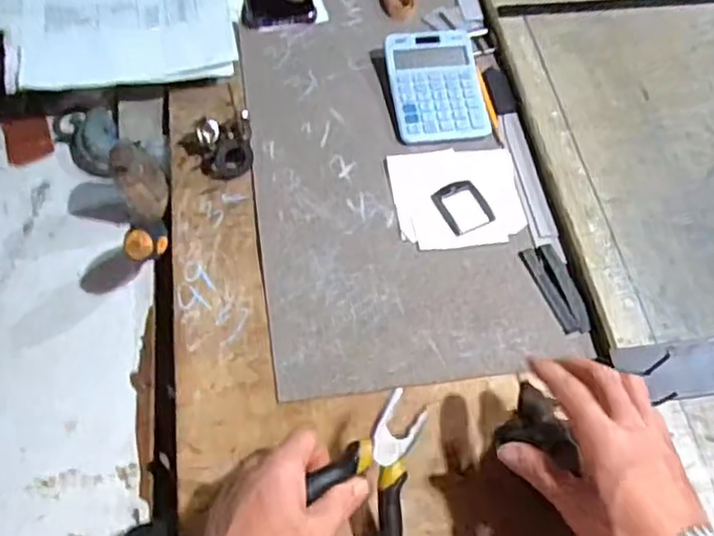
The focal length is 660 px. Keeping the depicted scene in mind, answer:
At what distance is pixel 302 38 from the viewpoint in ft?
2.46

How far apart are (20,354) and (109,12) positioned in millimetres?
374

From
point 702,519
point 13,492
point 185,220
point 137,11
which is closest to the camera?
point 702,519

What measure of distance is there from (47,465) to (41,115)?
1.250 feet

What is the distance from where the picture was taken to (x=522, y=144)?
2.253 feet

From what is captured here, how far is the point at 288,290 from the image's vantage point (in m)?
0.59

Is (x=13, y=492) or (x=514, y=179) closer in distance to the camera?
(x=13, y=492)

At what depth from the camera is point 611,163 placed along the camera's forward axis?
2.161 feet

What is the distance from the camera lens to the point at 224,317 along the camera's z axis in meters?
0.58

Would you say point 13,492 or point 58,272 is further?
point 58,272

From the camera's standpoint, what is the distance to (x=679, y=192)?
643mm

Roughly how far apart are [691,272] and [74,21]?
0.67 m

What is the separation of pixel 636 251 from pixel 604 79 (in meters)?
0.22

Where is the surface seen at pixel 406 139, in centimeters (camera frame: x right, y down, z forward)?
(5.2, -13.2, 67.8)

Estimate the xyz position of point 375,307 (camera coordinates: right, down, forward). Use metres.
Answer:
(0.017, 0.036, 0.590)

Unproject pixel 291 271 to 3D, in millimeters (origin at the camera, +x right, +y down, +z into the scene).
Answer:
(-60, 3, 603)

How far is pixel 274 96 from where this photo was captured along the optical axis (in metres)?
0.71

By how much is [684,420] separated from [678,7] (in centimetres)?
51.4

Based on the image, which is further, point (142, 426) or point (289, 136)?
point (289, 136)

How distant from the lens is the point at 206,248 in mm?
613

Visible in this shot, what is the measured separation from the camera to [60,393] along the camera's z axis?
578 millimetres

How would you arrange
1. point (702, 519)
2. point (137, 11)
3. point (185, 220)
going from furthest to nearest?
point (137, 11)
point (185, 220)
point (702, 519)

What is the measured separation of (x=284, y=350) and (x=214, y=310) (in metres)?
0.07
